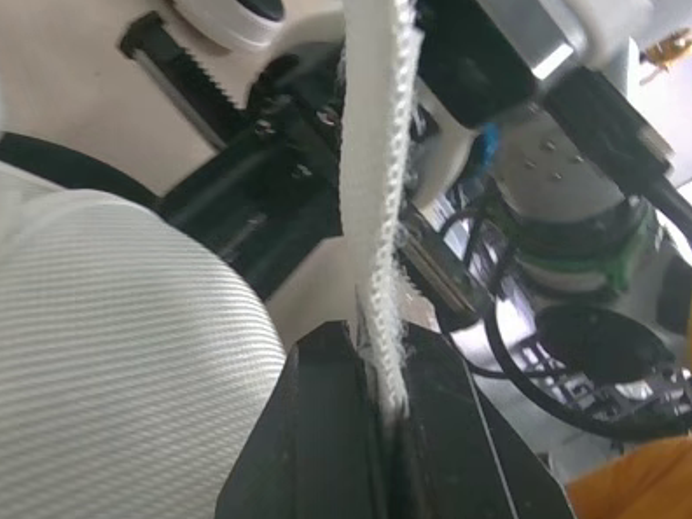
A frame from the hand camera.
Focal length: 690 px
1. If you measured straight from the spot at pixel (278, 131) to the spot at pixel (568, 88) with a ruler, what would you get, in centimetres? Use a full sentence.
The distance of the spot at pixel (278, 131) from the spot at pixel (568, 88) is about 6.5 centimetres.
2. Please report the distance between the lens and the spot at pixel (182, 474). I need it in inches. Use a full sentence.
The camera sees the spot at pixel (182, 474) at a depth of 3.3 inches.
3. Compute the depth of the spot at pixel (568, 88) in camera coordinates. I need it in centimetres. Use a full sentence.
In camera coordinates, the spot at pixel (568, 88) has a depth of 14.5 centimetres.
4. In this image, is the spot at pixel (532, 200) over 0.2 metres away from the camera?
yep
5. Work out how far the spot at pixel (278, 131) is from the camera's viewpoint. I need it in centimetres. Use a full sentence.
The distance between the lens and the spot at pixel (278, 131) is 16.8 centimetres.
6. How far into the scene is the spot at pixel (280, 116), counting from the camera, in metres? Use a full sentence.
The spot at pixel (280, 116) sits 0.167 metres from the camera.
